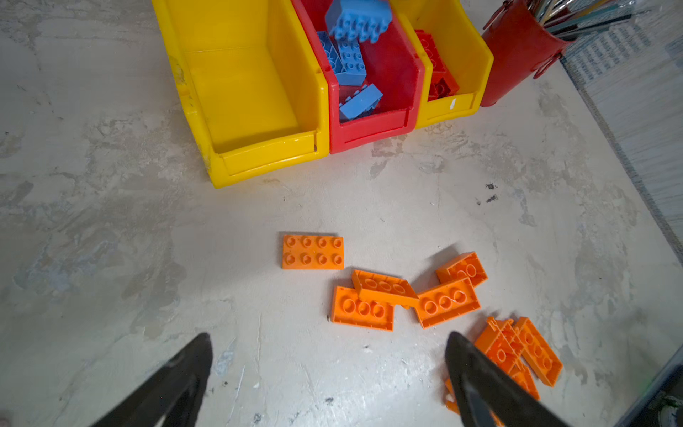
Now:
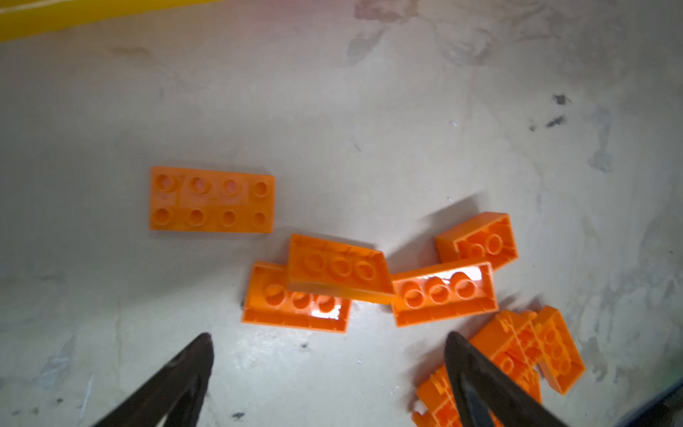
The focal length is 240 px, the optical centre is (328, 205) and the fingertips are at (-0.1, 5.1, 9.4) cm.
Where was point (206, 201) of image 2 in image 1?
[310, 250]
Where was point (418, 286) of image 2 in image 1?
[431, 299]
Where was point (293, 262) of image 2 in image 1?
[358, 283]
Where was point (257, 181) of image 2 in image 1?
[335, 239]
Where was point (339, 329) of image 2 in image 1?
[389, 329]
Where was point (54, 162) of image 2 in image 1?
[234, 236]
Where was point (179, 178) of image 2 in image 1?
[296, 239]
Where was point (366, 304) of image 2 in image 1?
[403, 311]
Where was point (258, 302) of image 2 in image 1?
[340, 311]
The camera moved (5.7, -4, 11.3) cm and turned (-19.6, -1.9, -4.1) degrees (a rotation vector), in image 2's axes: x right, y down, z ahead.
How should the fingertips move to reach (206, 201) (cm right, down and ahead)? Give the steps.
Same point in image 1: (310, 250)
Lens distortion: small
Without the rotation = (310, 250) rotated by (19.6, 1.9, 4.1) degrees = (318, 166)
Disparity in x = 318 - 206 = 112 px
Pixels from centre = 318 - 328 = -10 px
Depth = (focal length * move right - pixels from centre * move ahead) / disparity = (240 * 5.7 - (-10) * 11.3) / 112 = (1368 - (-113)) / 112 = 1481 / 112 = 13.2 cm
Right of the camera = (x - centre x) * depth / focal length = (206 - 328) * 13.2 / 240 = -6.7 cm
Down from the camera = (y - centre y) * depth / focal length = (201 - 205) * 13.2 / 240 = -0.2 cm
From the fingertips = (right, down, depth) - fingertips = (-6.7, -0.2, 13.2) - (-0.1, 5.1, 9.4) = (-6.6, -5.3, 3.8) cm
If I closed now, would that point be between the fingertips? no
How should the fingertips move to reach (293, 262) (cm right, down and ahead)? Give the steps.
Same point in image 1: (358, 283)
Lens distortion: small
Without the rotation = (358, 283) rotated by (19.6, 1.9, 4.1) degrees = (362, 201)
Disparity in x = 362 - 293 = 69 px
Pixels from centre = 362 - 328 = 34 px
Depth = (focal length * move right - pixels from centre * move ahead) / disparity = (240 * 5.7 - 34 * 11.3) / 69 = (1368 - 384.2) / 69 = 983.8 / 69 = 14.3 cm
Right of the camera ~ -2.1 cm
Down from the camera ~ 3.2 cm
From the fingertips = (right, down, depth) - fingertips = (-2.1, 3.2, 14.3) - (-0.1, 5.1, 9.4) = (-2.0, -1.9, 4.9) cm
If I closed now, would that point be between the fingertips? no
